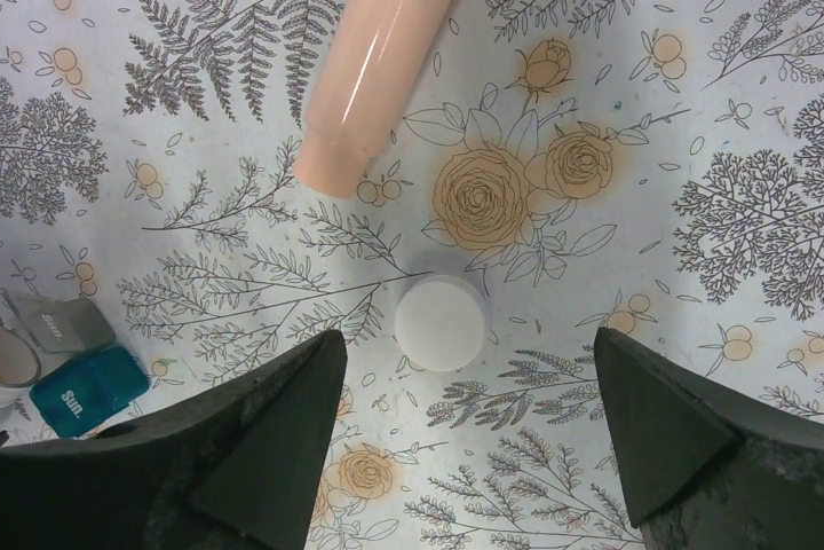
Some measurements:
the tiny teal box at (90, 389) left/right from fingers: Left: 173 mm.
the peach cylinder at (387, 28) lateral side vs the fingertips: Left.
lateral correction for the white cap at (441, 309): Left: 12 mm.
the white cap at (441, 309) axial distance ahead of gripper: 39 mm.
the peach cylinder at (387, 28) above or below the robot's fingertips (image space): Above.
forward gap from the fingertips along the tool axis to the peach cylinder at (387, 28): 91 mm.
